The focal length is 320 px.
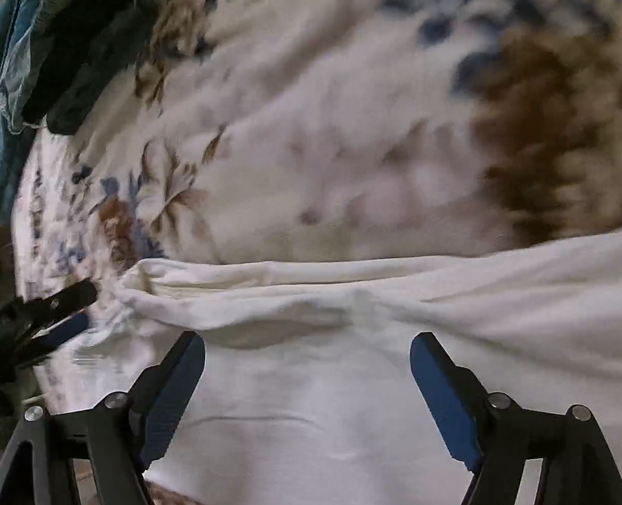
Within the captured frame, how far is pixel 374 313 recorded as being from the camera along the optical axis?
5.95 inches

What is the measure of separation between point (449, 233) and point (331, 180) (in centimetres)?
6.6

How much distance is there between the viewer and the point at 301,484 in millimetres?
175

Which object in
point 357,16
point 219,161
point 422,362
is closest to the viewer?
point 422,362

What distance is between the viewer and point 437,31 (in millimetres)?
121

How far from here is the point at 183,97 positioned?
0.219m

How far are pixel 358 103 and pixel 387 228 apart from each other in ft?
0.219

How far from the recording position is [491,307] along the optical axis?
0.120 metres

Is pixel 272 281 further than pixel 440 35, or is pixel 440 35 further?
pixel 272 281

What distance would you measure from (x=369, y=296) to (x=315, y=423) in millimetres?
89

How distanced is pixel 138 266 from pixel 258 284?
0.143m

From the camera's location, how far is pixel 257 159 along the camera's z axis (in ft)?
0.608

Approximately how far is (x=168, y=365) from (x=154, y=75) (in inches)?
11.08

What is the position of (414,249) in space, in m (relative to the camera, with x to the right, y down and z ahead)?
(0.049, -0.001, 0.143)

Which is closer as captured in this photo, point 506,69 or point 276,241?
point 506,69

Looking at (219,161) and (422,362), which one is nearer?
(422,362)

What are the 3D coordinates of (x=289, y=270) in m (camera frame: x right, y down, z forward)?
(-0.012, 0.010, 0.177)

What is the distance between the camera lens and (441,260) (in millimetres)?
136

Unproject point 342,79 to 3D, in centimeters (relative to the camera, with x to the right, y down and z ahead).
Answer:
(1.7, -9.3, 15.2)

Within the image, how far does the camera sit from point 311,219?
169 mm

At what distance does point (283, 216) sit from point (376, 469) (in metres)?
0.161

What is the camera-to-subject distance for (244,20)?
0.597 feet

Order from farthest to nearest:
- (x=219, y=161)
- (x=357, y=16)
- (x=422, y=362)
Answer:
(x=219, y=161)
(x=357, y=16)
(x=422, y=362)
